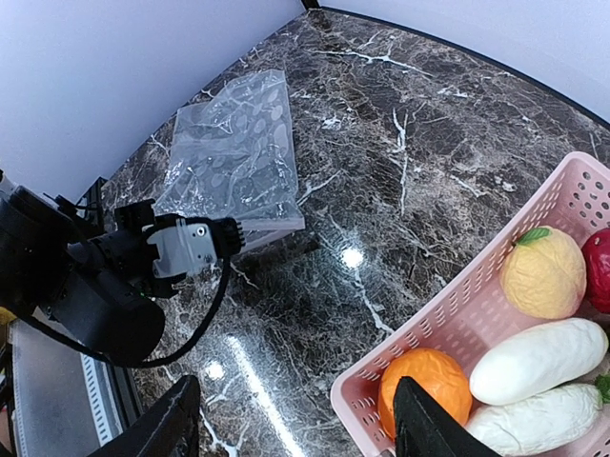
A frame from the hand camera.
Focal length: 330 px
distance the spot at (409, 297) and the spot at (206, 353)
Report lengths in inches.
Approximately 9.7 in
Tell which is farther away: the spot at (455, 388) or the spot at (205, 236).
The spot at (205, 236)
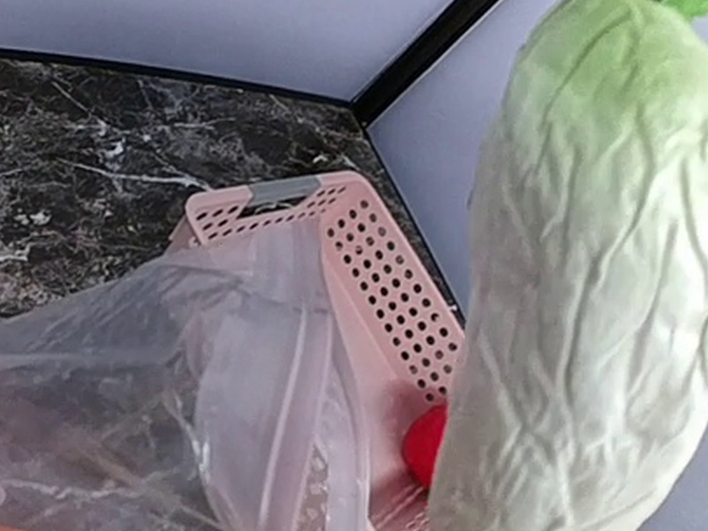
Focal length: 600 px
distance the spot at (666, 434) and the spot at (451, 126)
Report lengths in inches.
Approximately 28.5 in
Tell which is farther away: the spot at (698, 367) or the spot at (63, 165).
The spot at (63, 165)
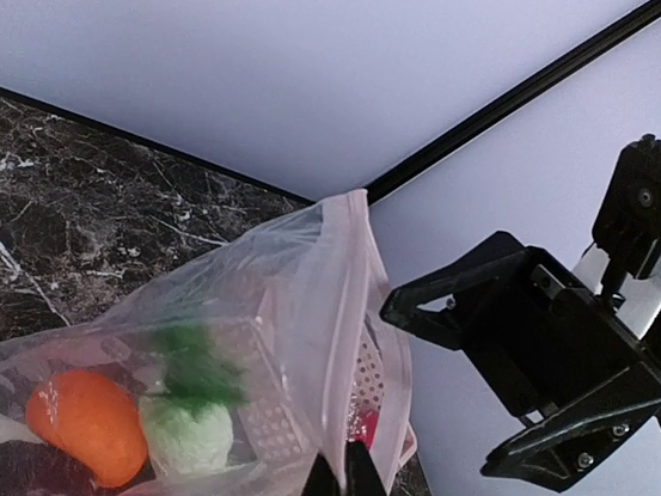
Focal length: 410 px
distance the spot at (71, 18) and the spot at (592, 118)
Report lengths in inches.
Approximately 32.2 in
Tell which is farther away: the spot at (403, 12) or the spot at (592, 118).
The spot at (592, 118)
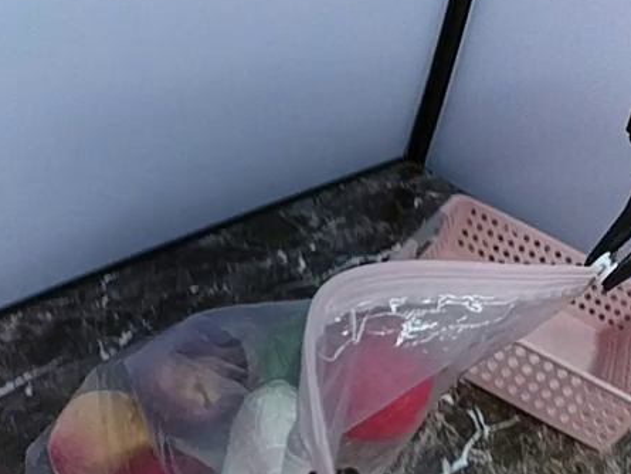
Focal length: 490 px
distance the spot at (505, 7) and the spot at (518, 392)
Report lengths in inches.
Approximately 24.0 in
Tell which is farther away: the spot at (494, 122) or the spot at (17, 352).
The spot at (494, 122)
